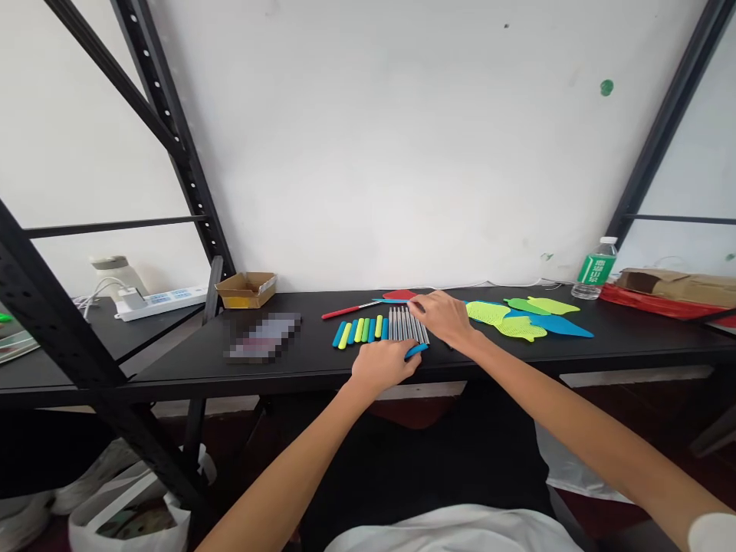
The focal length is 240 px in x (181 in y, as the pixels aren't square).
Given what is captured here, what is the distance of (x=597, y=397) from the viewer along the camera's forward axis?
1089 millimetres

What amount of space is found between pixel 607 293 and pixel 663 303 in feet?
0.349

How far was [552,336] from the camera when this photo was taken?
0.464 metres

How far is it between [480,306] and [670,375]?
1393mm

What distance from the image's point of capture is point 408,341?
0.395 meters

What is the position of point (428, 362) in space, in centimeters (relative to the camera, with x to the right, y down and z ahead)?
(11.5, 21.1, 43.9)

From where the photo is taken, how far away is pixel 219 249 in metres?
0.710

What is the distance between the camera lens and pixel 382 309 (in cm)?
60.2

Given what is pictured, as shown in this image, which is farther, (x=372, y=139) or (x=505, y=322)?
(x=372, y=139)

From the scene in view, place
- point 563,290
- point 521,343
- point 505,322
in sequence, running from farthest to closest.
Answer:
point 563,290
point 505,322
point 521,343

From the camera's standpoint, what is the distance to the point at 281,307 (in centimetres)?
67.8

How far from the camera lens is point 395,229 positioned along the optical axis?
2.301 feet

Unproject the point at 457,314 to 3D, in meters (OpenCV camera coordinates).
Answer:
(0.149, 0.085, 0.387)

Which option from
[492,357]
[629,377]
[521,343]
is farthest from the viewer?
[629,377]

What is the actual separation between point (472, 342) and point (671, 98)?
85.4 centimetres

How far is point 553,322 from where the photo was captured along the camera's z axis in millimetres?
497

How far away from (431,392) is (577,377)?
82.7 centimetres

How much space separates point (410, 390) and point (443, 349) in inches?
31.14

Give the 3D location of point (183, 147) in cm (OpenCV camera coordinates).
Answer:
(-39.4, -37.0, 58.2)

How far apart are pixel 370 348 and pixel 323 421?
135 millimetres

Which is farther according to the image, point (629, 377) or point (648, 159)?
point (629, 377)

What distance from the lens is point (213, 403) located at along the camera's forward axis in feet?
3.544

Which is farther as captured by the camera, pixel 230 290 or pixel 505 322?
pixel 230 290
